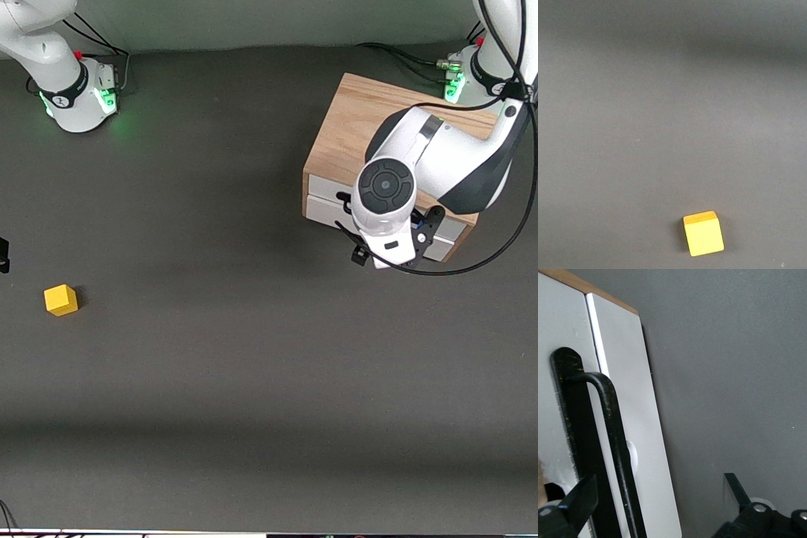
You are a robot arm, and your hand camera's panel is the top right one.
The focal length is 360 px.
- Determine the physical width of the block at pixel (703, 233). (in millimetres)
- 53 mm
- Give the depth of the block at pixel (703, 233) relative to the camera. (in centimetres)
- 51.7 cm
